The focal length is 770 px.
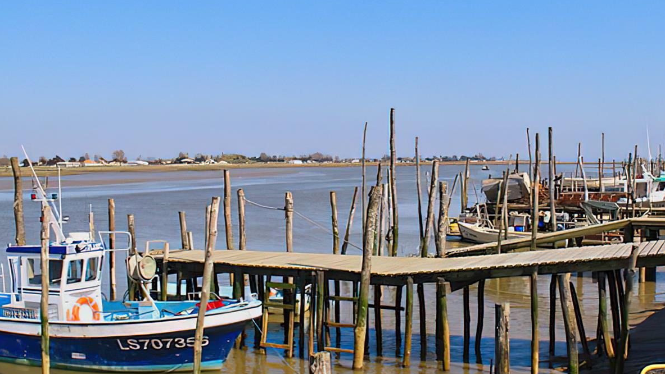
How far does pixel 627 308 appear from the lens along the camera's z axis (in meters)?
10.9

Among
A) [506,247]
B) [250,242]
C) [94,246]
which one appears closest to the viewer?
[94,246]

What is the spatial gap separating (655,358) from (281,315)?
9624 mm

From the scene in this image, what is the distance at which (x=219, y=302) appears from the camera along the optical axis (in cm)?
1567

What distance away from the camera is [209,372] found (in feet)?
49.3

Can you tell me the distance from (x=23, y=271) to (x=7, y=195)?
57475 millimetres

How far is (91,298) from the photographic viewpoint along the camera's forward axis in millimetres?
16159

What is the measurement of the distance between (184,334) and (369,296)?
8788mm

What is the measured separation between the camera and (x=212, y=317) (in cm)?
1462

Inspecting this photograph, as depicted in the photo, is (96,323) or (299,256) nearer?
(96,323)

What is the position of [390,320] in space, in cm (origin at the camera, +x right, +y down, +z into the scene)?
(144, 333, 1912)

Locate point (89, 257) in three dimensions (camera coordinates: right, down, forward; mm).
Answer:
(-5002, 1456, 16062)

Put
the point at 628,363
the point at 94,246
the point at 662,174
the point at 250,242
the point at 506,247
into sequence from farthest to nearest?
the point at 662,174 > the point at 250,242 > the point at 506,247 > the point at 94,246 > the point at 628,363

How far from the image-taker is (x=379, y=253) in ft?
69.0

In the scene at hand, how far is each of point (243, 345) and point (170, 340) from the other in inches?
99.9

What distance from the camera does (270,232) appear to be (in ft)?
127

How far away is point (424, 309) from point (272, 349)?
342cm

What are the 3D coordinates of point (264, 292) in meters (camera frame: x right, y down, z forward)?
(-1.49, 2.32, 17.03)

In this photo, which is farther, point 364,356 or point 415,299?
point 415,299

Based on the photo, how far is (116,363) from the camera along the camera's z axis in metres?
15.2

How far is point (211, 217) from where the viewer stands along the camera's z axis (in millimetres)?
11999

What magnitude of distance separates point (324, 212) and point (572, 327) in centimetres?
4058
